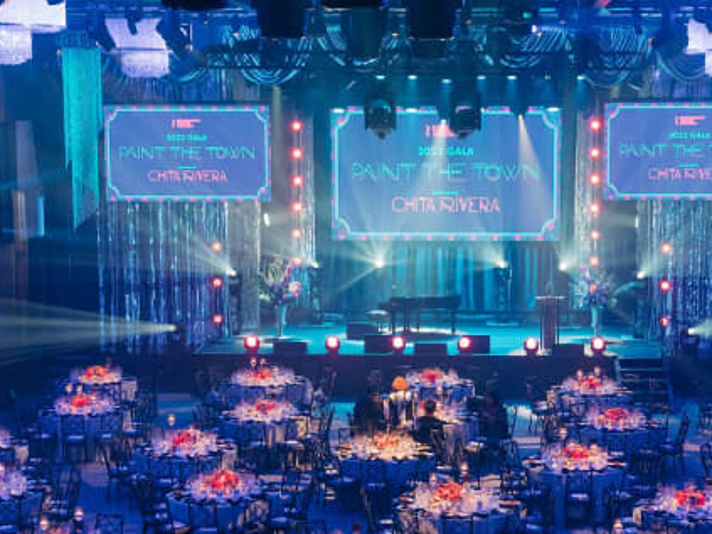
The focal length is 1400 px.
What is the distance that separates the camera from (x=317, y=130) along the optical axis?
83.0 feet

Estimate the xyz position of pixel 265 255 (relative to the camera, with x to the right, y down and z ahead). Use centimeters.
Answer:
(-162, -21, 2525)

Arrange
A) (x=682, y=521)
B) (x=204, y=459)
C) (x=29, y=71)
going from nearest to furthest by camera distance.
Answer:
(x=682, y=521), (x=204, y=459), (x=29, y=71)

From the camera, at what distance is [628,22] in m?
18.2

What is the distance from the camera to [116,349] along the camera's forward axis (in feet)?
74.0

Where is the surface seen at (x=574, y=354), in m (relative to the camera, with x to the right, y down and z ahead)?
(3.28, 1.32, 20.89)

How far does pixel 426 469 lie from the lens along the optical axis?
1429 cm

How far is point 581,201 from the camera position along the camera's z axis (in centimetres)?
2476

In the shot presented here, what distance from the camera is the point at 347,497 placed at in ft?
48.6

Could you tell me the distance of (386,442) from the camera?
47.3ft

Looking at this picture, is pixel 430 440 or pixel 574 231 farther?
pixel 574 231

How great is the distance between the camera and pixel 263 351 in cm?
2193

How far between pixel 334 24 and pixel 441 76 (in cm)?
363

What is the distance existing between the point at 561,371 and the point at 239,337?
233 inches

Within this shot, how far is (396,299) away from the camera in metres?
22.8

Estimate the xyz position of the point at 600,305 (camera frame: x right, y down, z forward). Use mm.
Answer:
(3946, 626, 22483)

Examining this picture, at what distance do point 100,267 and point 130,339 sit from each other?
4.37 ft

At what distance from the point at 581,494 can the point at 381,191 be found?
10909 mm

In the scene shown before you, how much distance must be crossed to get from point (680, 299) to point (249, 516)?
1293cm

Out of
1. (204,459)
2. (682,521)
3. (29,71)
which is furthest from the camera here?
(29,71)

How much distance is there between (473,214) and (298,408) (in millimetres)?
6725

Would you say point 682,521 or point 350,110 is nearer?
point 682,521
